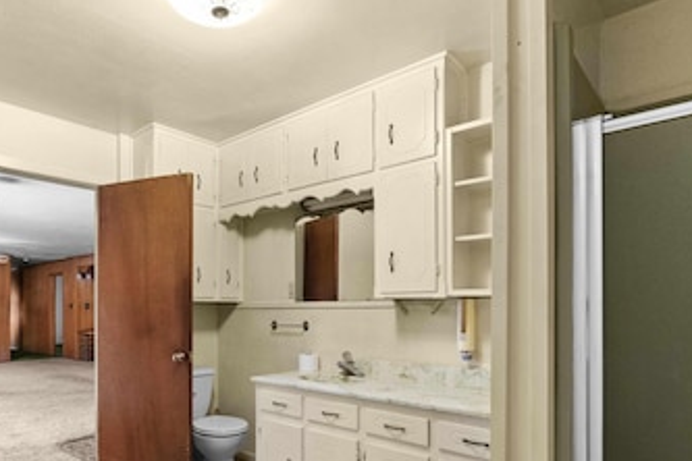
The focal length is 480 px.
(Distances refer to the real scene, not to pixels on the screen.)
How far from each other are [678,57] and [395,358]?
1.85 m

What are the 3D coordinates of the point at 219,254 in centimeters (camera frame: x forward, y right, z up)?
(357, -98, -20)

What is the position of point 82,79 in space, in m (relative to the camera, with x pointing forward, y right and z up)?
(2.66, -1.47, 0.81)

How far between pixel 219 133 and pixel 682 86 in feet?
8.73

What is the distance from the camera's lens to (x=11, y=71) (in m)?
2.52

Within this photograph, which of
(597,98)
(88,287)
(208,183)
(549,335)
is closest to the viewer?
(549,335)

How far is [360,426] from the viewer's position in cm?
225

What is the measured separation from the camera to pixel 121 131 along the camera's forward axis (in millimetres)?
3443

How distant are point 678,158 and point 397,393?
4.62ft

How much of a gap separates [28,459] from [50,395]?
9.50ft

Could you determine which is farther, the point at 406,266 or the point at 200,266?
the point at 200,266

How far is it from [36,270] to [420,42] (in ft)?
38.0

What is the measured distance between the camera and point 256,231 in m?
3.68

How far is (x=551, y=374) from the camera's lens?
1424 millimetres

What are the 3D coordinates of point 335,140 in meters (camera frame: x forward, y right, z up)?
(3.04, -0.09, 0.51)

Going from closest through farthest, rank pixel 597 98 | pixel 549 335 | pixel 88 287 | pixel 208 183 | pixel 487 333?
pixel 549 335 < pixel 597 98 < pixel 487 333 < pixel 208 183 < pixel 88 287

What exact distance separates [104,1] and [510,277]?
1904 mm

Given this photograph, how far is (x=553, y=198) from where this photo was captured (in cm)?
152

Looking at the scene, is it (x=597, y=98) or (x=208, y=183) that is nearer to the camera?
(x=597, y=98)

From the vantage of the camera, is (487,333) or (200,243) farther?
(200,243)

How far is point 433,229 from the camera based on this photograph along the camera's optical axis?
2557 mm

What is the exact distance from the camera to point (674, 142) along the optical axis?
4.63 ft

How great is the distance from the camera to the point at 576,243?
4.84 ft
